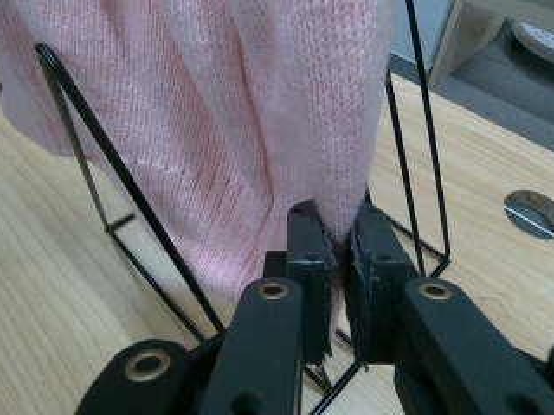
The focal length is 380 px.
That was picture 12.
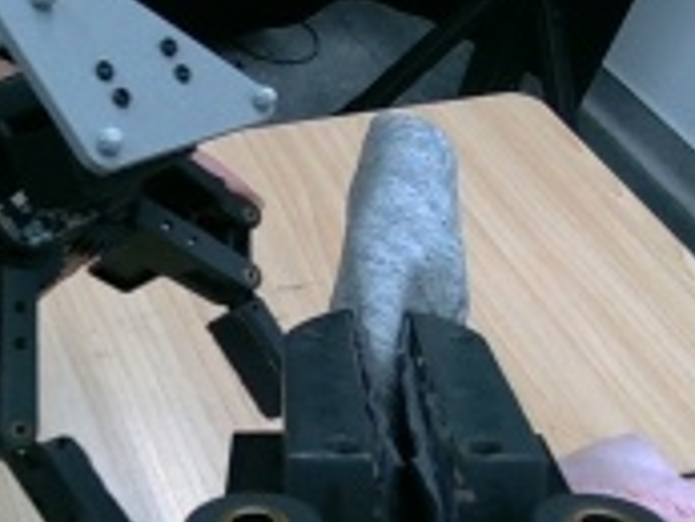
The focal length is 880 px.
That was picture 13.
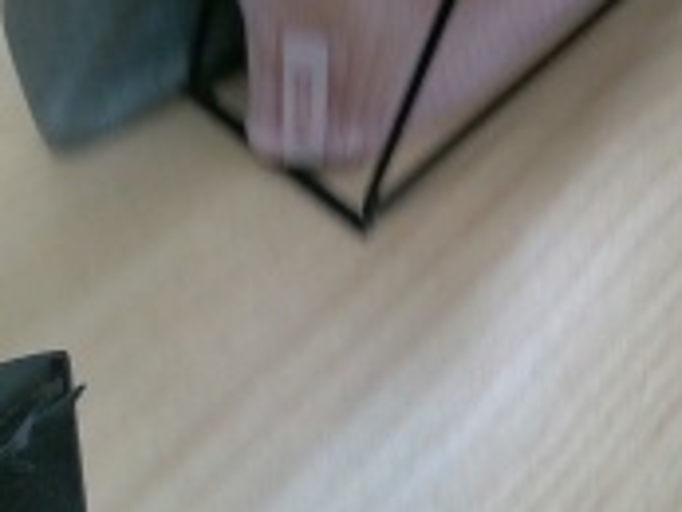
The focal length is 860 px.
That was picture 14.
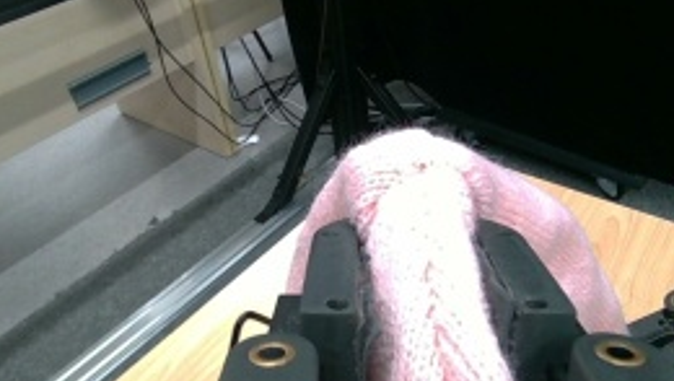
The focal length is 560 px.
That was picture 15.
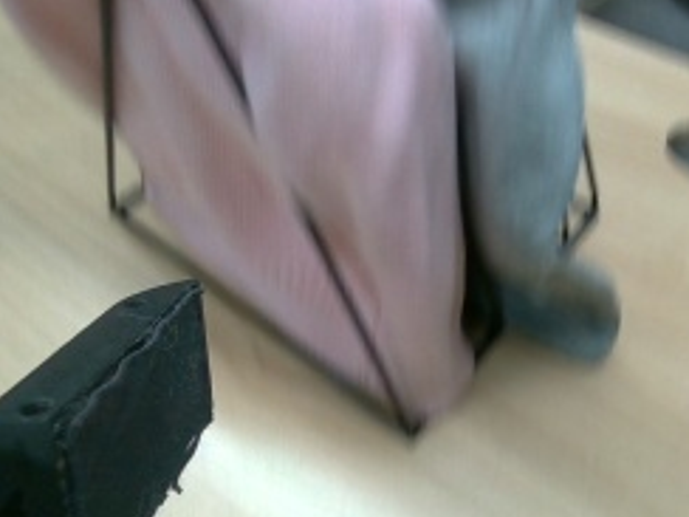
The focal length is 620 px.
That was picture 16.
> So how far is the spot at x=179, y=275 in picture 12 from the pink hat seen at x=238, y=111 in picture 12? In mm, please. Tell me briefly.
approx 170 millimeters
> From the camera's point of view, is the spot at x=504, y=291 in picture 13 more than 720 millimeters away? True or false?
False
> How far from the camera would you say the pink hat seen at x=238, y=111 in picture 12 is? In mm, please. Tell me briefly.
114 millimeters, roughly.
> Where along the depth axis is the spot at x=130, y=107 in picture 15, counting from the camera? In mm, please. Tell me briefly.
Approximately 1923 millimeters.
